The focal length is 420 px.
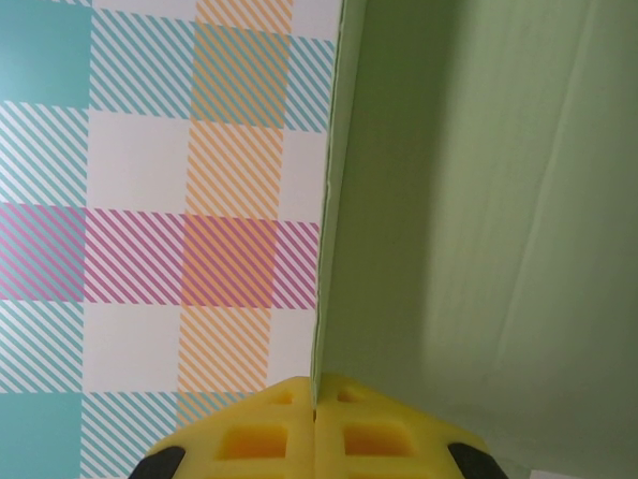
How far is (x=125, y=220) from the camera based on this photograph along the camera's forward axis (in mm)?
386

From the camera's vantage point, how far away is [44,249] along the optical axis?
0.376m

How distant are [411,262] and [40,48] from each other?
0.404 m

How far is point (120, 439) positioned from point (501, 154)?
0.438 meters

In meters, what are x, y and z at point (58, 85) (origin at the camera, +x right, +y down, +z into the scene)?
(-0.230, -0.136, 0.365)

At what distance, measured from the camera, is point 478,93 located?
112mm

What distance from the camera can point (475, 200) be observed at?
0.371 feet

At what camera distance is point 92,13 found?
1.196 feet

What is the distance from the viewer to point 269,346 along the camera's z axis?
0.422 m

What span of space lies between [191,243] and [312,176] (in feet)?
0.435

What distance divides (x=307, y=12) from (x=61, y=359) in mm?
400

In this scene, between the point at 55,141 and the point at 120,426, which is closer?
the point at 55,141

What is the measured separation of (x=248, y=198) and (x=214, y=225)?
0.041 meters

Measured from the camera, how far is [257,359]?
0.421m

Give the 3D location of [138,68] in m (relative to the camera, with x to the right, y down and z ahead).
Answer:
(-0.163, -0.155, 0.375)

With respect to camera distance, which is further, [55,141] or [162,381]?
[162,381]

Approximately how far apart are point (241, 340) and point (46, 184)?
0.230 metres

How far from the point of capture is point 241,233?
406 mm

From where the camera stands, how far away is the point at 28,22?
35.6 cm

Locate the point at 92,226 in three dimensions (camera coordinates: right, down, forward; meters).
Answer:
(-0.208, -0.012, 0.381)
